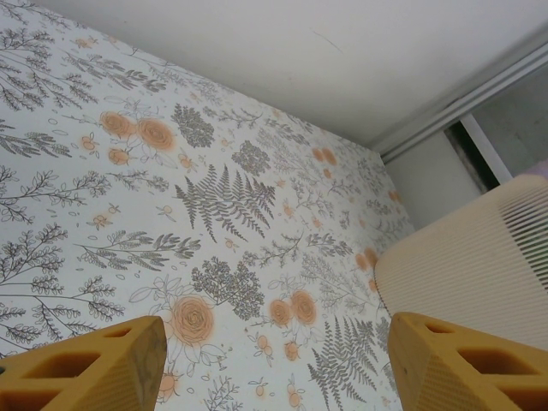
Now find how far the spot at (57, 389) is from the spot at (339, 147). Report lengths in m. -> Straight line: 0.672 m.
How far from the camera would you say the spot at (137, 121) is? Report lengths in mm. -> The spot at (137, 121) sits about 348 mm away.
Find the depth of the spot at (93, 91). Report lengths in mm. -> Its depth is about 328 mm.
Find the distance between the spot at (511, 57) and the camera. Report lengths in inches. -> Estimated at 28.2 in.
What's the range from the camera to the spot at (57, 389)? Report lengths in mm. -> Maybe 58 mm.
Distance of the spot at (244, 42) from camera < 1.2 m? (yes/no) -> Yes.
